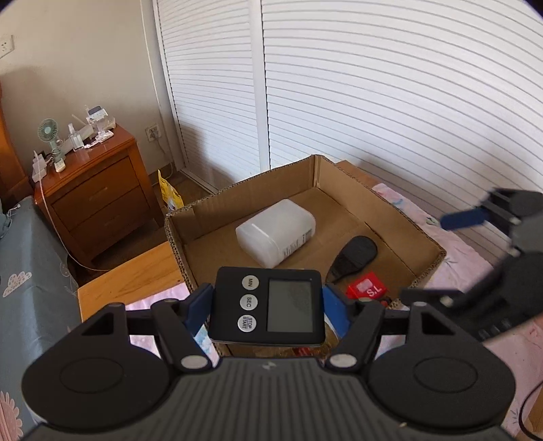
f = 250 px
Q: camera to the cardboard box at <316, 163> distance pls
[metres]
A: Roughly 0.393 m
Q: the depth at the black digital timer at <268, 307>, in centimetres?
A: Roughly 14.2 cm
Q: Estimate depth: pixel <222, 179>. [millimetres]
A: Roughly 1230 mm
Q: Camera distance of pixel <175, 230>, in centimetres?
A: Roughly 31.7 cm
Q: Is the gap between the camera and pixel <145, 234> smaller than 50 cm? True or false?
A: False
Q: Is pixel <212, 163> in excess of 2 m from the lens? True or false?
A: False
